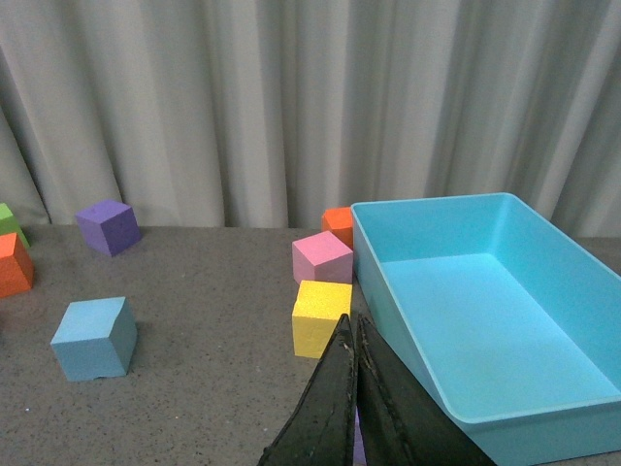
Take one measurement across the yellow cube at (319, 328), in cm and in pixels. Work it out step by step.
True size ~ 8.3 cm
Edge pixels: (317, 358), (324, 282)
Size in the image = sqrt((324 - 317)**2 + (358 - 282)**2) = 76 px
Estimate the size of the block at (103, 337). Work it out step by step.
True size ~ 8.7 cm
Edge pixels: (51, 344), (136, 334)
Size in the image = sqrt((136 - 51)**2 + (344 - 334)**2) = 86 px
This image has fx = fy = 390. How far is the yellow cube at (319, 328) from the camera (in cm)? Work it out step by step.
Distance = focal length * true size / size in the image = 390 * 8.3 / 76 = 42.6 cm
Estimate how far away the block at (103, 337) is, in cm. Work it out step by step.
Distance = focal length * true size / size in the image = 390 * 8.7 / 86 = 39.5 cm
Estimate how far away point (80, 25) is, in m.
0.529
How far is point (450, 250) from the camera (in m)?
0.591
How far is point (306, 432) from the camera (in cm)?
6.2
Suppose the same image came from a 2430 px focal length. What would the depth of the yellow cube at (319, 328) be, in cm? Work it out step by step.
Distance = focal length * true size / size in the image = 2430 * 8.3 / 76 = 265.4 cm
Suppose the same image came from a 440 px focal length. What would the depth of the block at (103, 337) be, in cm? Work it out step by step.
Distance = focal length * true size / size in the image = 440 * 8.7 / 86 = 44.5 cm
